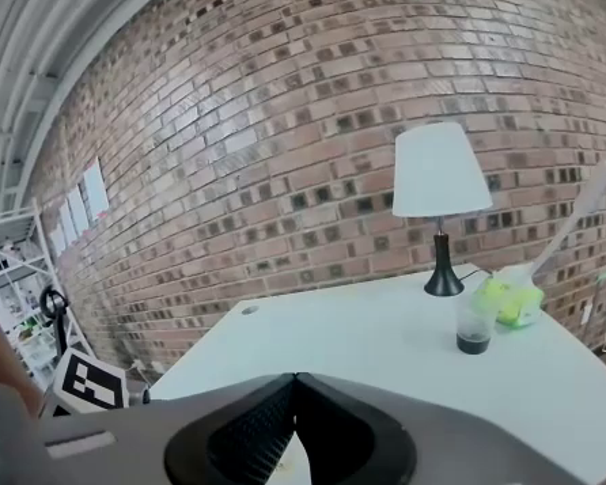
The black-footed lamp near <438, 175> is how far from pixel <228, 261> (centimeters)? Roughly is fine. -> roughly 66 centimeters
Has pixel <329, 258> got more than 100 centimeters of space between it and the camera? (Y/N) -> N
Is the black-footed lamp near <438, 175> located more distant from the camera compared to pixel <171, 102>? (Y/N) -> N
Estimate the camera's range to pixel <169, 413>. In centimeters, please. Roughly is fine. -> roughly 5 centimeters
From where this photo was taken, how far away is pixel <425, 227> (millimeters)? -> roughly 560 millimeters
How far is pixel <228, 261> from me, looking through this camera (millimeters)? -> roughly 714 millimeters
